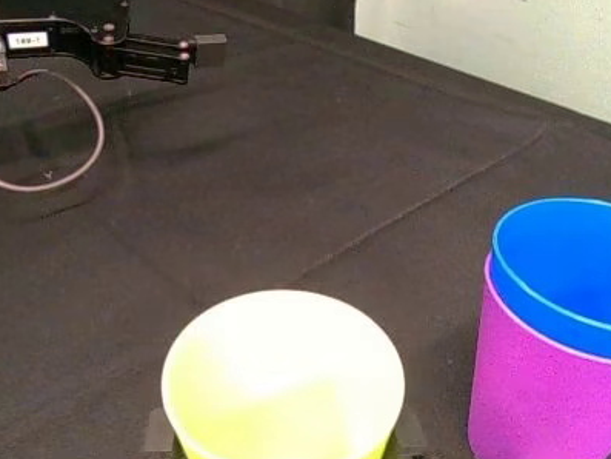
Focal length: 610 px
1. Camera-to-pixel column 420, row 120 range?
Depth: 473 millimeters.
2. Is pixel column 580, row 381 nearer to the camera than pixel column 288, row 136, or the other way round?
Pixel column 580, row 381, by the look of it.
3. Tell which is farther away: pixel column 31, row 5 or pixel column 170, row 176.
Farther: pixel column 170, row 176
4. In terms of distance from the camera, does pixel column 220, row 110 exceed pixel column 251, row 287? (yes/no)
Yes.
